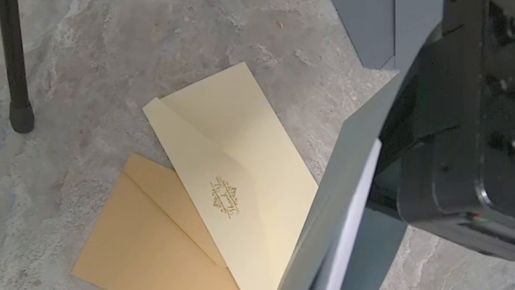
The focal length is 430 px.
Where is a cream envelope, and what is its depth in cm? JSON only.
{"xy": [239, 165], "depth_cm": 39.2}
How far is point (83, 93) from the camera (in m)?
0.384
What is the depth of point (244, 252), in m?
0.373
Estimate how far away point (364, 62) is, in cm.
44.6
